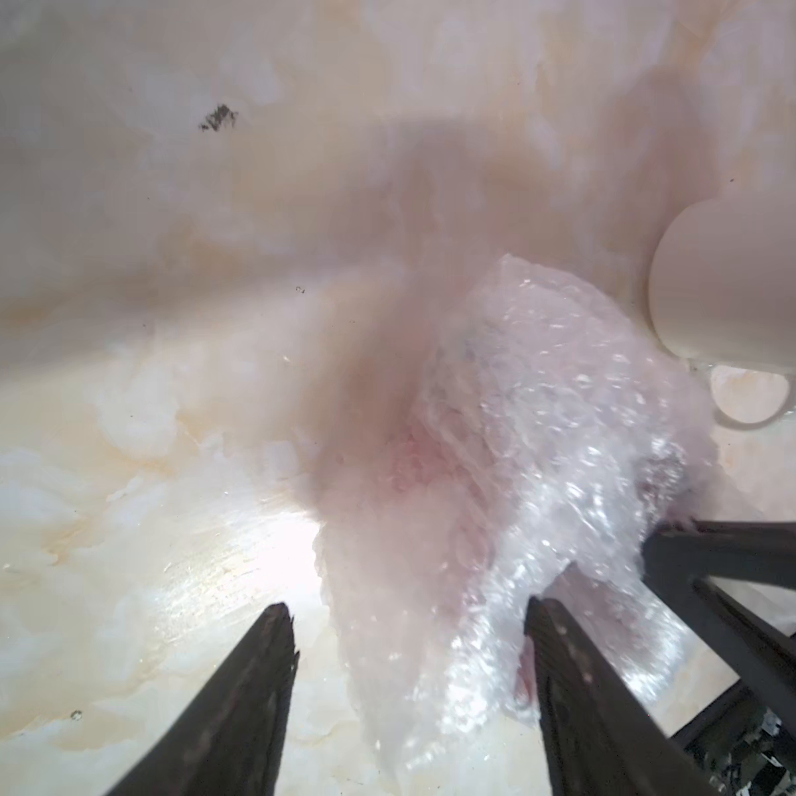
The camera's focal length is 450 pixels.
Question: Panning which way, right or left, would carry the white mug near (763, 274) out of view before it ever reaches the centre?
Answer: Left.

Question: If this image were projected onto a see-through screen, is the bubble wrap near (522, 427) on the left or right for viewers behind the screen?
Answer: Left.

